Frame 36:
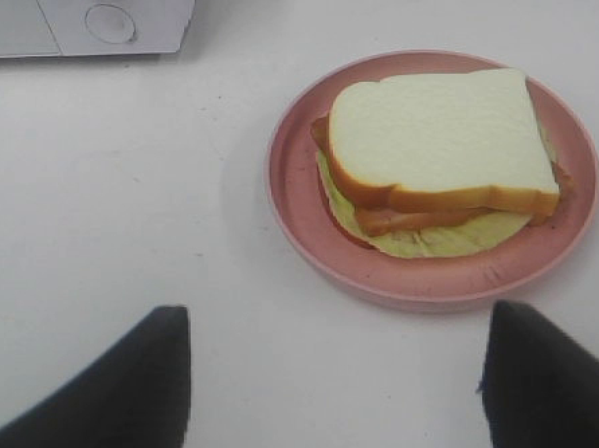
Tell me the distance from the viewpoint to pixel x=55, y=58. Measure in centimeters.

About 55.5 cm

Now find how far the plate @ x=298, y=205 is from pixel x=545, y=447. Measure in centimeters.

About 34.6 cm

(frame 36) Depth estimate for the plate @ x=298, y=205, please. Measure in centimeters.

About 43.6 cm

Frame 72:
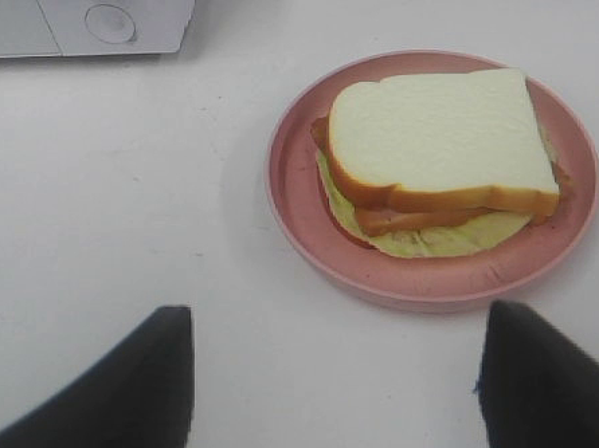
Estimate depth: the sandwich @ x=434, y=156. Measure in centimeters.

About 39.3 cm

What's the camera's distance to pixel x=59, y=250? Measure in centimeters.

About 44.2 cm

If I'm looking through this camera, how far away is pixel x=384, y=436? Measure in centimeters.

About 35.5 cm

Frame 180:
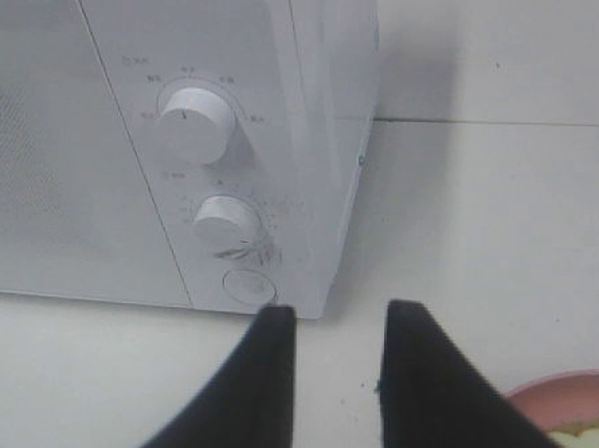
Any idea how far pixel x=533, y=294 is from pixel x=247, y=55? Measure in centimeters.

About 27.5 cm

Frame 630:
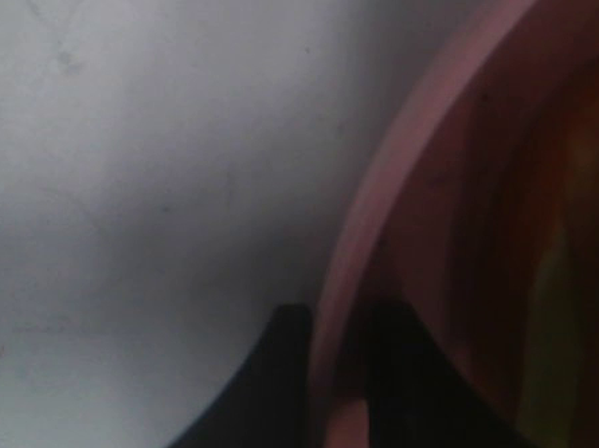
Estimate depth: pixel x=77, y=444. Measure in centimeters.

About 13.4 cm

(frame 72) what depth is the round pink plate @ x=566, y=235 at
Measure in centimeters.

About 39.8 cm

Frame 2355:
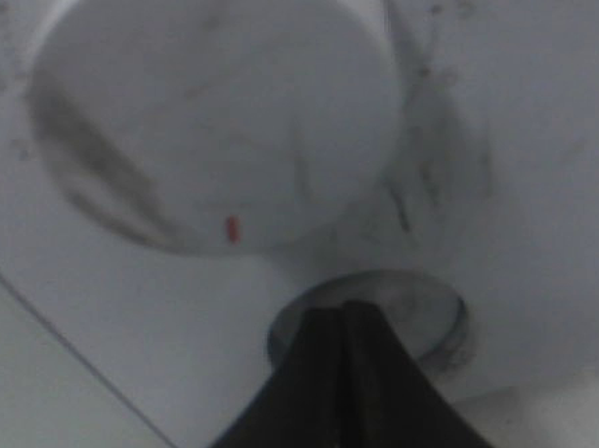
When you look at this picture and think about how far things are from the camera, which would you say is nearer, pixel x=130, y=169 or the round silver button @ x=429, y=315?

Pixel x=130, y=169

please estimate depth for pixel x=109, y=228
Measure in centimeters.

About 7.7 cm

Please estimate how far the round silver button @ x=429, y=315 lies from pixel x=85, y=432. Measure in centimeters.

About 7.0 cm

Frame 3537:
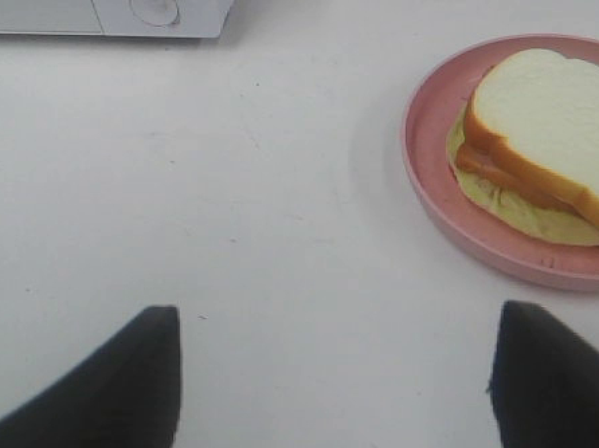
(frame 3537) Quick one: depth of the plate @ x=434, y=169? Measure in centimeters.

About 43.1 cm

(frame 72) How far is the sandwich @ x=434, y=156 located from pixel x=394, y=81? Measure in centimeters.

About 7.0 cm

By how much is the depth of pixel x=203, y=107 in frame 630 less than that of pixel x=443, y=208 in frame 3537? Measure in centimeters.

29.8 cm

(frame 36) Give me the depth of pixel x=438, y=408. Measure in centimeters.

About 36.1 cm

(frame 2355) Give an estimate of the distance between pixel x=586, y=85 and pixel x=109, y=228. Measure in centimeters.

About 6.2 cm

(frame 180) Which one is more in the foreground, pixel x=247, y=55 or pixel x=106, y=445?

Pixel x=247, y=55

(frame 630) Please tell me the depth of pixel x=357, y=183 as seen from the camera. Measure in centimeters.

About 12.2 cm

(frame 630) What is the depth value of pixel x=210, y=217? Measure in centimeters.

About 12.1 cm

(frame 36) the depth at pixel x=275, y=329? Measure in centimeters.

About 39.6 cm

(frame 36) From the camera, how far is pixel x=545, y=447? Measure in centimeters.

About 9.5 cm

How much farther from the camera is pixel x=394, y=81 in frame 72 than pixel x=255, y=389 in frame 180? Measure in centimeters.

34.3 cm

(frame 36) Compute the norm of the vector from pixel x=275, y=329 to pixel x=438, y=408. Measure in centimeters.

About 10.1 cm

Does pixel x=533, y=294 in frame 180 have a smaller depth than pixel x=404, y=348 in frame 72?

No

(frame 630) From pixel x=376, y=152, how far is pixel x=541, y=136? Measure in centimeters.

About 2.9 cm

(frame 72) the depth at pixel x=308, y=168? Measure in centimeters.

About 45.3 cm

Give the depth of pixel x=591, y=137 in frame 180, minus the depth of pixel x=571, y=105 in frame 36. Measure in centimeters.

9.5 cm

